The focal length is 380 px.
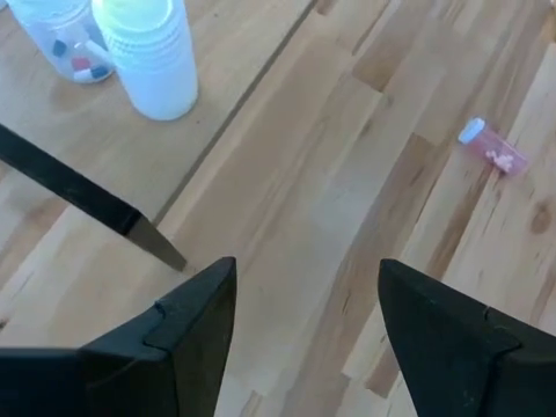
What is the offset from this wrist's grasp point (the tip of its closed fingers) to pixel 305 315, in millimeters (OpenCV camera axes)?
(12, 71, 210)

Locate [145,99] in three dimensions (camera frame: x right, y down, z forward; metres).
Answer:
(-0.058, -0.048, 0.166)

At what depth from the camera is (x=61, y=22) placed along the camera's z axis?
144 mm

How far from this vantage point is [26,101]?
0.180m

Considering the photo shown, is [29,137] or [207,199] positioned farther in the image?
[207,199]

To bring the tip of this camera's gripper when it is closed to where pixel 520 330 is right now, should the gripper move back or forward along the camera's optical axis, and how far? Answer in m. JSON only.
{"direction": "back", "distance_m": 0.045}

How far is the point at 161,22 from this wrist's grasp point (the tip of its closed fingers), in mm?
101

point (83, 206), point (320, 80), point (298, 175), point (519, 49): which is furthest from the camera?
point (519, 49)

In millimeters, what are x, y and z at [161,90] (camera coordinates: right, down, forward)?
(-49, -50, 160)

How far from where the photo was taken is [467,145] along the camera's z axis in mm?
372

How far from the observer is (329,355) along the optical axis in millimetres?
315

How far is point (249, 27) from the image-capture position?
205mm

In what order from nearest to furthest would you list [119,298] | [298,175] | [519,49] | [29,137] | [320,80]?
[29,137] < [119,298] < [298,175] < [320,80] < [519,49]

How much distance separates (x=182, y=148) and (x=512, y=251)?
326 mm

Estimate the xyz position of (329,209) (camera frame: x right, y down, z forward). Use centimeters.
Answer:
(4.7, 0.1, 34.2)

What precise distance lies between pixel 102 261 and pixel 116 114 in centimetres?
16.8

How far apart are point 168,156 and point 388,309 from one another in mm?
128

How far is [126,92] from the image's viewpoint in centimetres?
17.3

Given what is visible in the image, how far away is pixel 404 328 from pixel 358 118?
305 mm

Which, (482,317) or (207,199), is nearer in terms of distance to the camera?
(482,317)

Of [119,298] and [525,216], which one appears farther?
[525,216]

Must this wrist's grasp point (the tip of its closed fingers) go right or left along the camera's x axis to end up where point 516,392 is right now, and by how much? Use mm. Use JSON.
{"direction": "right", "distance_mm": 24}

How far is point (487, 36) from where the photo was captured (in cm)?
40.8

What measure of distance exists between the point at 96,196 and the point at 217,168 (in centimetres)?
20.1

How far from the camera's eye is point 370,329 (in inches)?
12.70

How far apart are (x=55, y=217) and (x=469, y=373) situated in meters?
0.331

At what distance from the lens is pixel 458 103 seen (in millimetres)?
383
